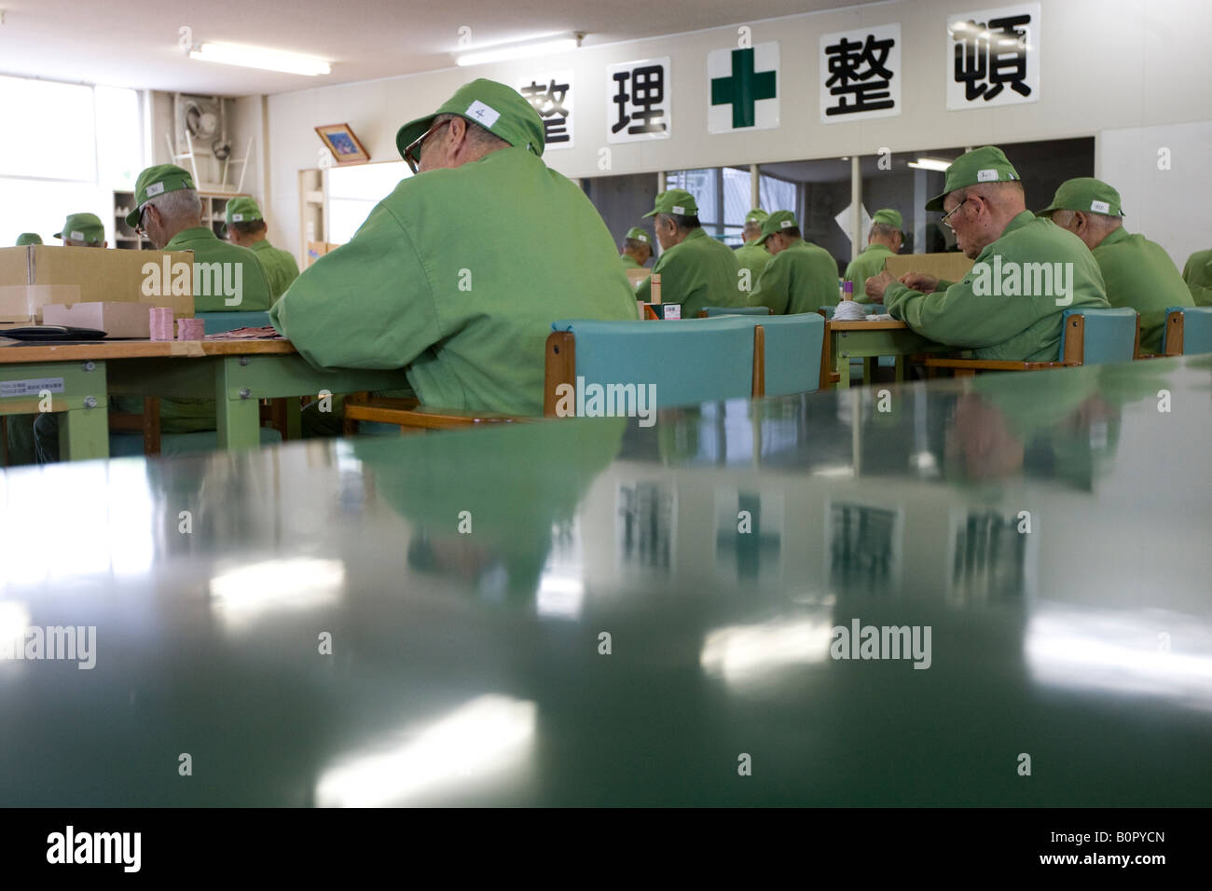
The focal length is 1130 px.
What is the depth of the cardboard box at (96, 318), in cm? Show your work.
Edges: (42, 320), (149, 320)
Actual span ~ 23.0 cm
Span in pixels = 149 - 42 = 107 px
Distance = focal length * actual span / span in pixels = 1130 * 23.0 / 107 = 242.9 cm
